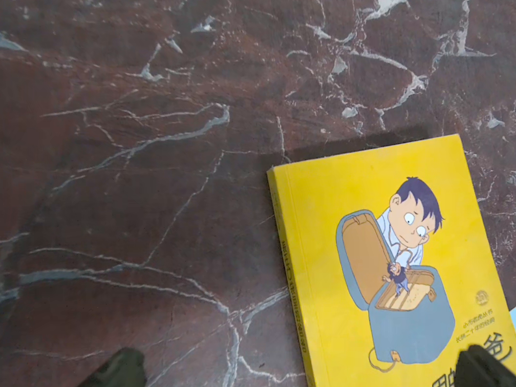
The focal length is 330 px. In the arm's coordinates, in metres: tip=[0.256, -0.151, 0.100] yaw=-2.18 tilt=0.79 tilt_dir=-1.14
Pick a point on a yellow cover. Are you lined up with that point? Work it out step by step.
Yellow cover: pixel (386, 330)
Where the gripper would land if it went straight down: (220, 306)
Offset right in the image: about 0.095 m
Offset up in the image: about -0.017 m
Image right, in the arm's axes = (cos(yaw), sin(yaw)) = (cos(-2.18), sin(-2.18)) = (-0.572, -0.820)
Image up, in the arm's axes = (-sin(yaw), cos(yaw)) = (0.820, -0.572)
Move = offset right * image right + offset up * image up = 0.095 * (-0.572, -0.820) + (-0.017) * (0.820, -0.572) = (-0.068, -0.068) m
Goal = tip + move = (0.256, -0.151) + (-0.068, -0.068) = (0.188, -0.219) m
Distance to move = sqrt((-0.068)^2 + (-0.068)^2) = 0.096 m
Lined up (within 0.02 m)? 0.096 >= 0.02, so no
